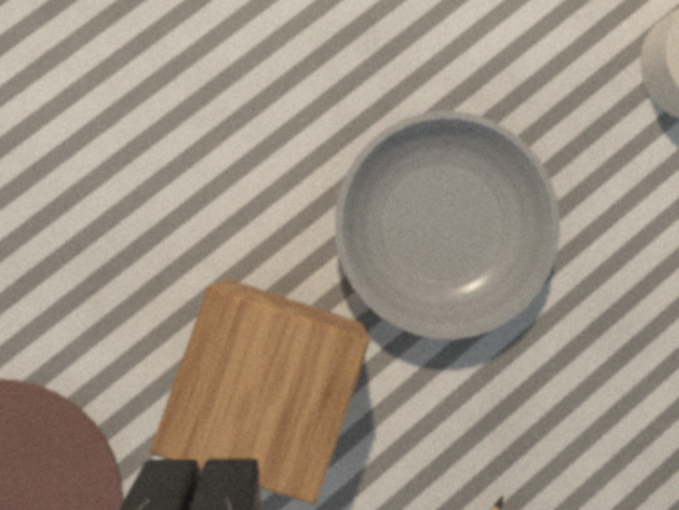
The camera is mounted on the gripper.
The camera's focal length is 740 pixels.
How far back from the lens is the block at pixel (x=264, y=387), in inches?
9.6
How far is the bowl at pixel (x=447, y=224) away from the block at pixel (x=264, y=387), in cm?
10.2
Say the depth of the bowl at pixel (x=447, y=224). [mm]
296
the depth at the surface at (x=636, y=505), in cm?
30.5
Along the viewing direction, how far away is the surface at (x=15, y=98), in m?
0.294
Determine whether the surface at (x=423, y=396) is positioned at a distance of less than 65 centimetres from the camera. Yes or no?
Yes.
